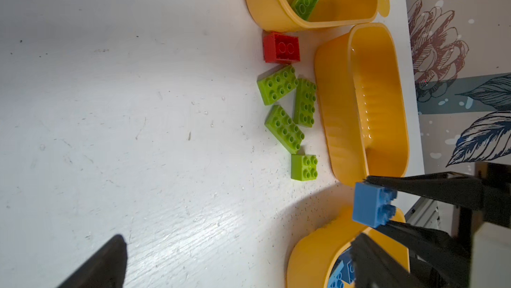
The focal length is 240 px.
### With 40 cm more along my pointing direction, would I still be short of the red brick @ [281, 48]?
No

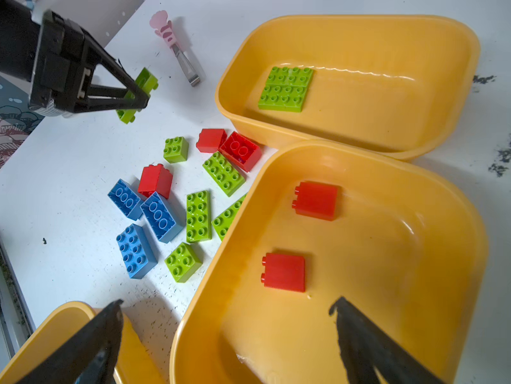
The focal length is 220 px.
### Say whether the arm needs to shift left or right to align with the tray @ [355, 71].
Should be right.

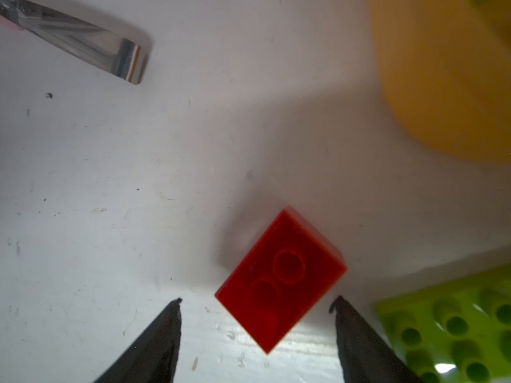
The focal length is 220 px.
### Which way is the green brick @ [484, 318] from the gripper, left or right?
Right, that's it.

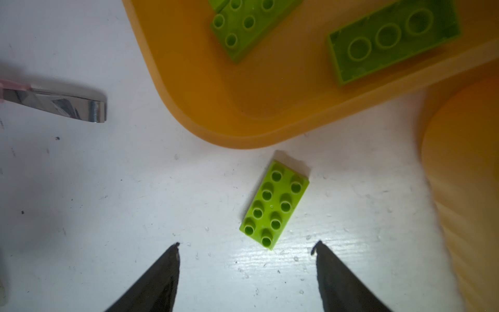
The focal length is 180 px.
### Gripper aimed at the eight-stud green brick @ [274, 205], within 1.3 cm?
No

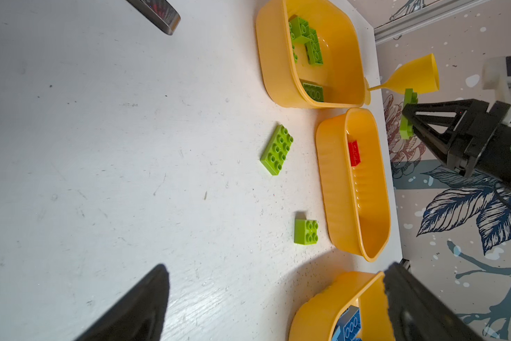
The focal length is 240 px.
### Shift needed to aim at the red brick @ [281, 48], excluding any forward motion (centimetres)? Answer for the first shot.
6.0 cm to the right and 1.4 cm up in the gripper's frame.

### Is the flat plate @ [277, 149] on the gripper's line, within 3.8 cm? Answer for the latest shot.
No

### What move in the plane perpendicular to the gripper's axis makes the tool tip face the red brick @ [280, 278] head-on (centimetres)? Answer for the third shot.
Move the gripper 1.0 cm to the right and 1.7 cm up.

